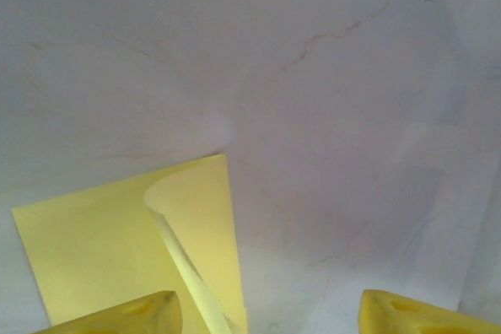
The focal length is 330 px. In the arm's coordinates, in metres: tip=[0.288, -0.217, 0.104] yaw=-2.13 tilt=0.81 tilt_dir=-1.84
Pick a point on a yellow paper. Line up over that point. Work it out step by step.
Yellow paper: at (98, 252)
Spot straight below the gripper: (135, 228)
Error right in the picture ≈ -0.017 m
Error up in the picture ≈ -0.007 m
Picture right, in the arm's axes = (cos(yaw), sin(yaw)) = (cos(-2.13), sin(-2.13)) = (-0.531, -0.848)
Picture up, in the arm's axes = (-sin(yaw), cos(yaw)) = (0.848, -0.531)
Move = error right * picture right + error up * picture up = -0.017 * (-0.531, -0.848) + (-0.007) * (0.848, -0.531) = (0.003, 0.018) m
Target = tip + move = (0.288, -0.217) + (0.003, 0.018) = (0.291, -0.199) m
Distance to move = sqrt(0.003^2 + 0.018^2) = 0.018 m
Already lined up (within 0.02 m)? 0.018 < 0.02, so yes
